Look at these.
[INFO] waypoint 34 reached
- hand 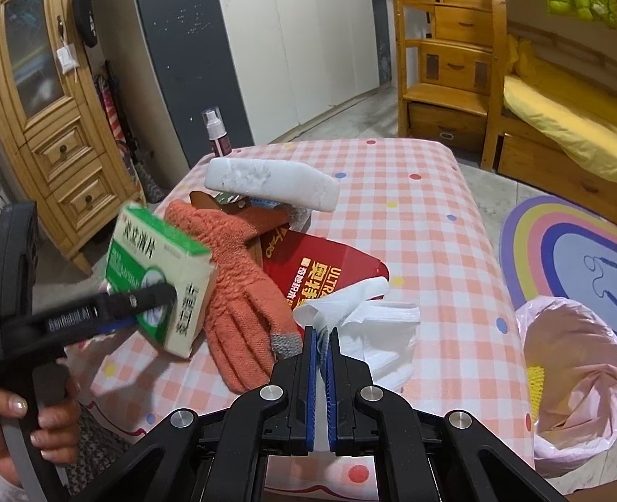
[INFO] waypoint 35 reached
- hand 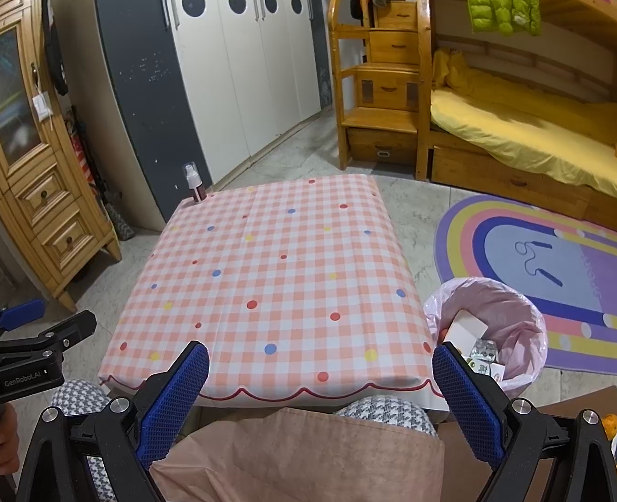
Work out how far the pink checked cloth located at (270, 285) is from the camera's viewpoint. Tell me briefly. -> I'd estimate 40.8 cm.
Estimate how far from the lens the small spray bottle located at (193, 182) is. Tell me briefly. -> It's about 61.0 cm away.
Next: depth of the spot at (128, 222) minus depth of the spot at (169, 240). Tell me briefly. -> 90.8 cm behind.
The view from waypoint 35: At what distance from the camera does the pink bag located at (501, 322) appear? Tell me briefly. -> 53.6 cm, roughly.
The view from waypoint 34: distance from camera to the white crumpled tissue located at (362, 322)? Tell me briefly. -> It's 12.6 cm away.
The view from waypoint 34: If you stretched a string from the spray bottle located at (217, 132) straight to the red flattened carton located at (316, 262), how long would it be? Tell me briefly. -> Approximately 37.4 cm.
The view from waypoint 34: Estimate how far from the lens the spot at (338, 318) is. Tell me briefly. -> 12.6 cm, roughly.
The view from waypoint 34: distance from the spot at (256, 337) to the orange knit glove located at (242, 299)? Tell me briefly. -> That's roughly 3.1 cm.
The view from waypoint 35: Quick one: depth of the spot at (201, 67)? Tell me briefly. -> Looks like 121.5 cm.
